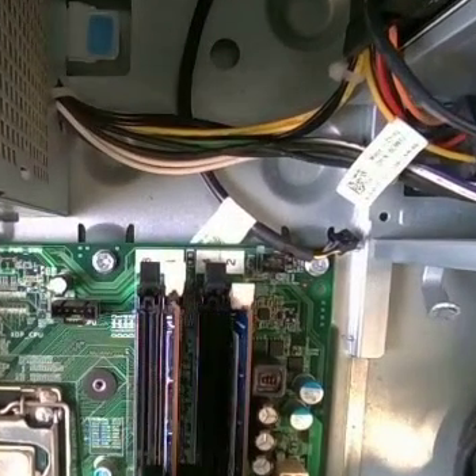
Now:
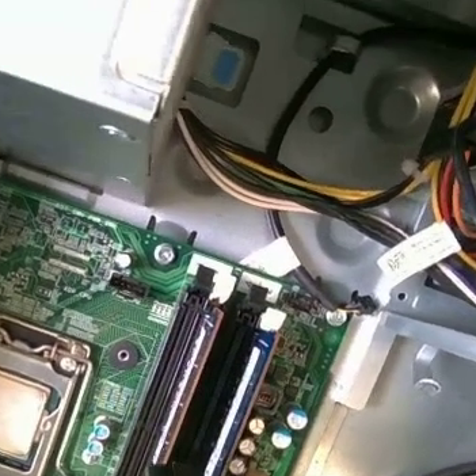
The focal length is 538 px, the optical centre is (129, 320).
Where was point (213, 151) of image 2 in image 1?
[112, 131]
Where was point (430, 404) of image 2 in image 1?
[459, 324]
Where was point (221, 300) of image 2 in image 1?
[179, 291]
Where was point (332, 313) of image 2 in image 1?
[311, 263]
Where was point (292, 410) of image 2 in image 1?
[302, 383]
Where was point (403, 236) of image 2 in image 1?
[360, 151]
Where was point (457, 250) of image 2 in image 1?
[424, 145]
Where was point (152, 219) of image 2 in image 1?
[81, 227]
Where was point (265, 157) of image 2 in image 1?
[177, 119]
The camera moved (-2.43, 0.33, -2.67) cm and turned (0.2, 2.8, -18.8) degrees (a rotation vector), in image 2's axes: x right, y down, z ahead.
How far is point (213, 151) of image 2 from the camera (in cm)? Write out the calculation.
Same point in image 1: (112, 131)
Lens distortion: small
With the camera's turn undone = (112, 131) rotated by (-0.2, -2.8, 18.8) degrees = (148, 133)
Parallax in x = 148 − 213 = -65 px
Pixels from centre = 148 − 129 = 19 px
Depth = (focal length × move right − pixels from centre × move ahead) / parallax = (538 × (-2.43) − 19 × (-2.67)) / (-65) = (-1307.34 − (-50.73)) / (-65) = -1256.61 / (-65) = 19.3 cm
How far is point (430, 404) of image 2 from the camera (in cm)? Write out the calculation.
Same point in image 1: (459, 324)
Lens distortion: small
With the camera's turn undone = (459, 324) rotated by (-0.2, -2.8, 18.8) degrees = (406, 425)
Parallax in x = 406 − 430 = -24 px
Pixels from centre = 406 − 129 = 277 px
Depth = (focal length × move right − pixels from centre × move ahead) / parallax = (538 × (-2.43) − 277 × (-2.67)) / (-24) = (-1307.34 − (-739.59)) / (-24) = -567.75 / (-24) = 23.7 cm
